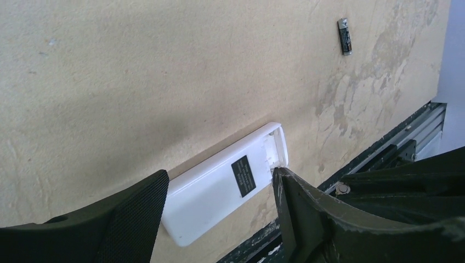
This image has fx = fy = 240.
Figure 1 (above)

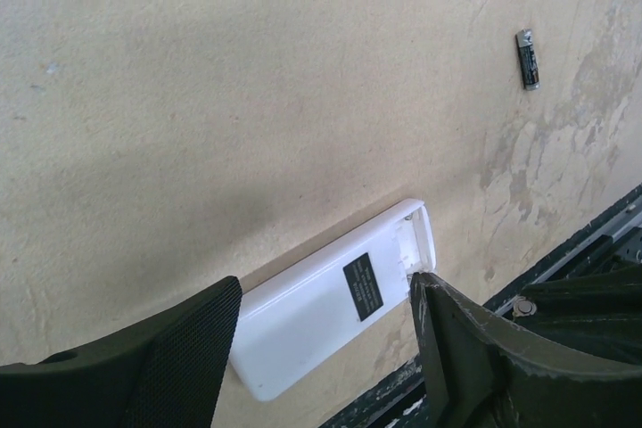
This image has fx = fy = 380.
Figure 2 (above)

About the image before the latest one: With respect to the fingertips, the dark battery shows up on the right side of the frame.
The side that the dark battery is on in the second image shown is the right.
